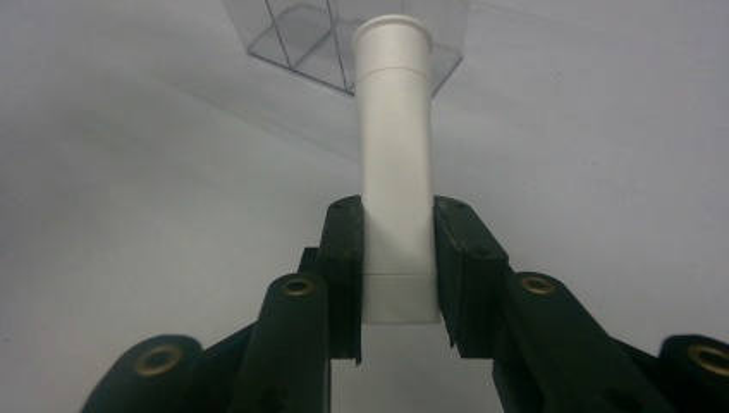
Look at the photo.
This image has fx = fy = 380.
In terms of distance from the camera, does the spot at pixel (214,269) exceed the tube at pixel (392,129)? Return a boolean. True
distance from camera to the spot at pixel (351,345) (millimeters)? 75 mm
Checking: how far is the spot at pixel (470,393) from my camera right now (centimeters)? 12.7 cm
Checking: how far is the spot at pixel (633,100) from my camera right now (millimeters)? 180 mm
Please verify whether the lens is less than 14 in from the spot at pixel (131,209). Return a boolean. True
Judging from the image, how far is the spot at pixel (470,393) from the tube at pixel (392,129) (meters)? 0.096 m
